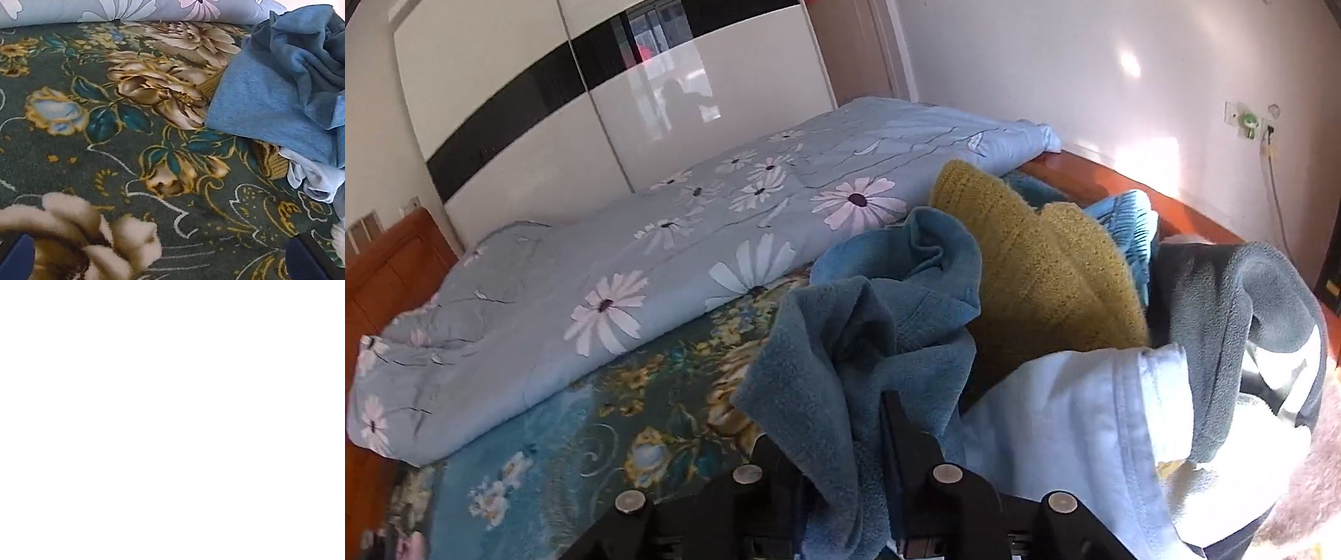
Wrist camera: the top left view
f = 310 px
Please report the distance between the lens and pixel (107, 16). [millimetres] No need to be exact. Around 522 millimetres.
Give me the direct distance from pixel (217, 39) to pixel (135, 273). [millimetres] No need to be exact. Around 544 millimetres.
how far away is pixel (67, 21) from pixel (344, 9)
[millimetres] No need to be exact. Around 1752 millimetres.
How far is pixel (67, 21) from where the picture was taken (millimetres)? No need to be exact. Around 486 millimetres.
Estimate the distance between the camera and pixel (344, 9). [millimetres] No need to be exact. Around 1553 millimetres.
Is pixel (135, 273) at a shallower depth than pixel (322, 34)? Yes.
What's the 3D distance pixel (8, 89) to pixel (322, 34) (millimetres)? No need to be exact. Around 395 millimetres.
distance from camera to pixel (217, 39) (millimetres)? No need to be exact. Around 641 millimetres.
